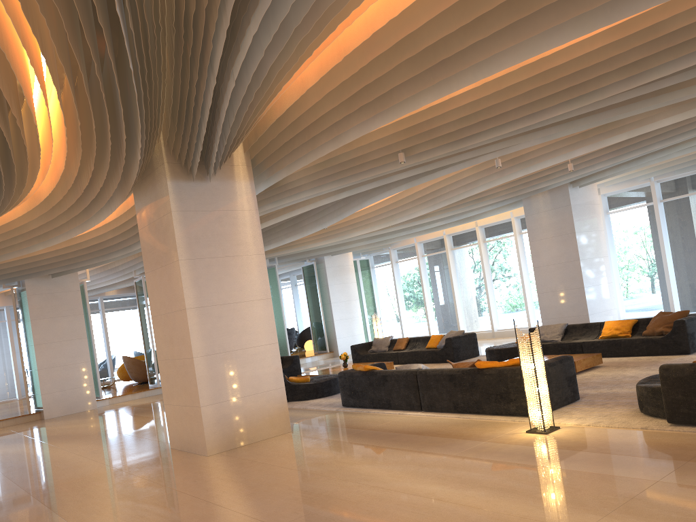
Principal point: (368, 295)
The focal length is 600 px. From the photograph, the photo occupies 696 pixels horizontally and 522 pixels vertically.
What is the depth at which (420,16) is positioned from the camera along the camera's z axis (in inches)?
200

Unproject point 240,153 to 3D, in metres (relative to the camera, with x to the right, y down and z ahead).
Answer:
(-1.77, -1.98, 8.35)

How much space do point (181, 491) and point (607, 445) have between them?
4.13 meters

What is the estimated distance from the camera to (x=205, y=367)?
303 inches

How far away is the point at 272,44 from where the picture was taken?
4927 mm

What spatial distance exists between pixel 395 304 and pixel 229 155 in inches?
589

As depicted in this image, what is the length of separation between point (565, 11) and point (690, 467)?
3.67 meters

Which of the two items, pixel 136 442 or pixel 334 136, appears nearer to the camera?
pixel 334 136

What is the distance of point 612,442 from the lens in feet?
18.0

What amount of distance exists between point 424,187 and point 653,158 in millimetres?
4415

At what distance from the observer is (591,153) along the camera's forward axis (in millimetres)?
11317

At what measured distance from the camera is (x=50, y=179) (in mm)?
8743

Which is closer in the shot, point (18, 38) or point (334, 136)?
point (18, 38)

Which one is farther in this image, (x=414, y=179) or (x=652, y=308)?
(x=652, y=308)

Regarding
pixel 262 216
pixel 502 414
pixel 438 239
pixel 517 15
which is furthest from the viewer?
pixel 438 239

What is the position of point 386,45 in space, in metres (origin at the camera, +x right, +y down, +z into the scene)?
(0.16, -2.27, 5.46)

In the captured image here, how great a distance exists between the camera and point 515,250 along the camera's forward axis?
1797cm

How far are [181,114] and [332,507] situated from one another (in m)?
4.35

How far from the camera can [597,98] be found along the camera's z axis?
6.95m

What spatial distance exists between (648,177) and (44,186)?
42.1 feet

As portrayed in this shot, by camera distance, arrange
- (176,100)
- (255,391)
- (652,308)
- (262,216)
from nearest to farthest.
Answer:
(176,100) → (255,391) → (262,216) → (652,308)

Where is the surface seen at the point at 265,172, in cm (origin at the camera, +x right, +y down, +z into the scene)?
(-148, -177, 863)

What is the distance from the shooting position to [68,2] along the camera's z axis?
4.58 m
